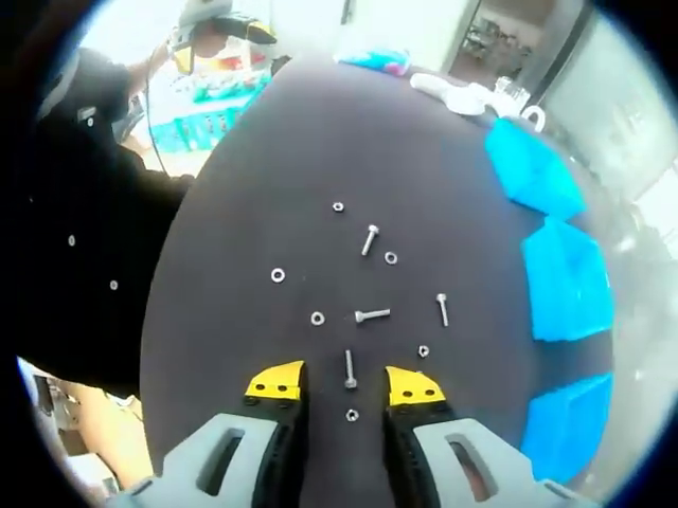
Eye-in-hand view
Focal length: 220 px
camera range to the spot at (403,240):
17.6 cm.
the spot at (320,280) distance to camera:
15.5 cm.
measured distance the spot at (501,333) to the spot at (251,359):
19.9 cm.
viewer distance to the spot at (501,333):
15.7 cm.
the spot at (445,256) depth from viewpoint:
17.6 cm.
the spot at (251,359) distance to camera:
12.9 cm.
